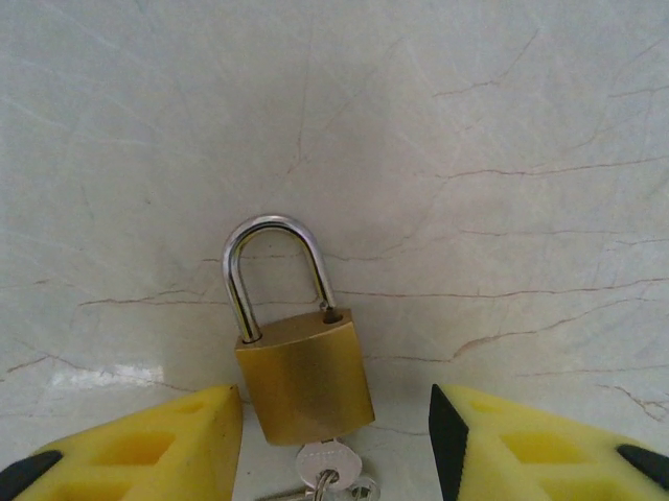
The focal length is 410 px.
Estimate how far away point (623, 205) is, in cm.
8.7
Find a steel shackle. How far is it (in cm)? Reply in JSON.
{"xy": [256, 224], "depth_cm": 8.3}
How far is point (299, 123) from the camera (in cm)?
7.8
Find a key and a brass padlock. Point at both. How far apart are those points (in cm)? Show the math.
Key: pixel (317, 458), depth ~ 9.4 cm
Brass padlock: pixel (300, 362), depth ~ 8.0 cm
Difference in the image plane ~ 2.6 cm
Depth difference = 9.4 - 8.0 = 1.4 cm
Distance = sqrt(difference in the image plane**2 + depth difference**2) = sqrt(2.6**2 + 1.4**2) = 3.0 cm
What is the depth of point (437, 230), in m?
0.09
